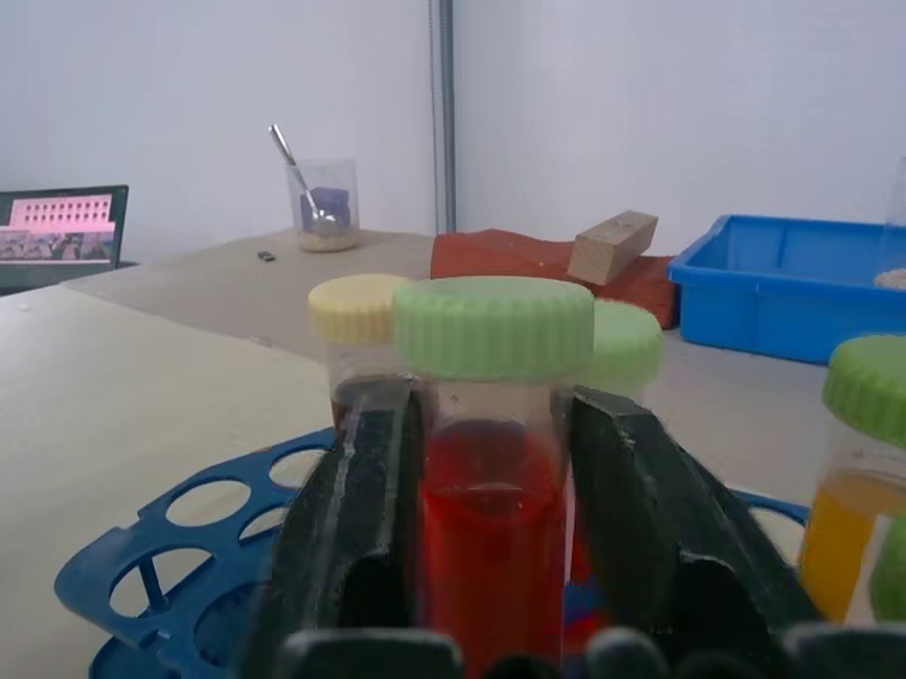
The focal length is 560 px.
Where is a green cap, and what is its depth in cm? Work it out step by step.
Pixel: (483, 328)
Opposite edges: (395, 328), (592, 328)
Size in pixels = 592 − 395 = 197 px
Physical size ≈ 3.0 cm
Depth = focal length × physical size / size in pixels = 560 × 3.0 / 197 = 8.5 cm
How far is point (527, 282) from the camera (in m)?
0.094
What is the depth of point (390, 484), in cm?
6.5
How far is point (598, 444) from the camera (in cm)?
8.5
